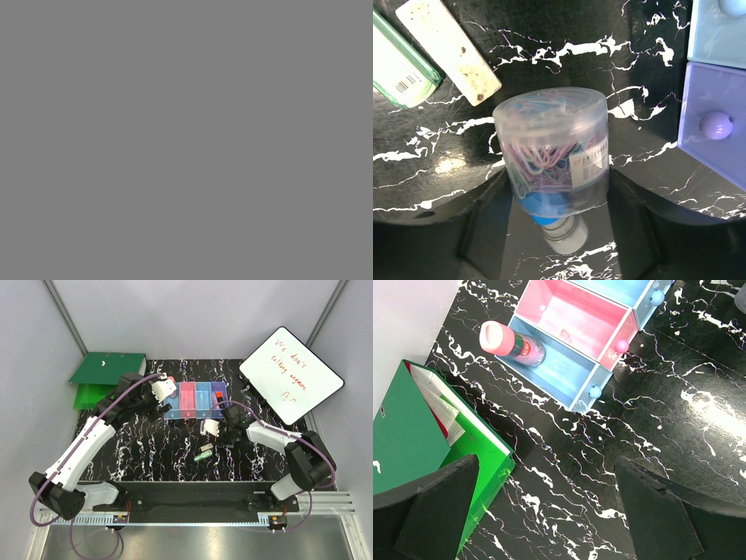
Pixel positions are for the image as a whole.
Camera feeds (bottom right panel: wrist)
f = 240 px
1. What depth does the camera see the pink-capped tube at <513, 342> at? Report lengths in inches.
13.5 inches
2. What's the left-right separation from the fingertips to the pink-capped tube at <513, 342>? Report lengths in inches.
left: 2.0 inches
